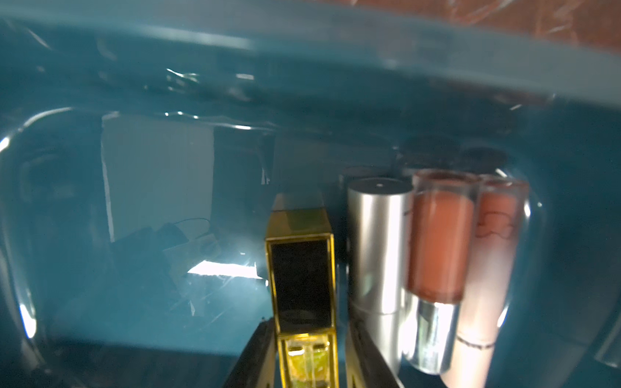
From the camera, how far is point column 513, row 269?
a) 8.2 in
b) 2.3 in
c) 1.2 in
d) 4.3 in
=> d
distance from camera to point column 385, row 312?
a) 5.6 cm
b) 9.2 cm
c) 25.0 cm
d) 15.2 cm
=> b
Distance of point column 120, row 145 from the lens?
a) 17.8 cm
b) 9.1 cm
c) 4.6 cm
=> b
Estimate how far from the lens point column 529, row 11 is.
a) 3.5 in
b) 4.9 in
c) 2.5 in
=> a
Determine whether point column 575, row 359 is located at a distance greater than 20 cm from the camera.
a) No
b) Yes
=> a
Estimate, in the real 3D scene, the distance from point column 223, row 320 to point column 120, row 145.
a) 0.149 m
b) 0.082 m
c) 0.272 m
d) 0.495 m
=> b
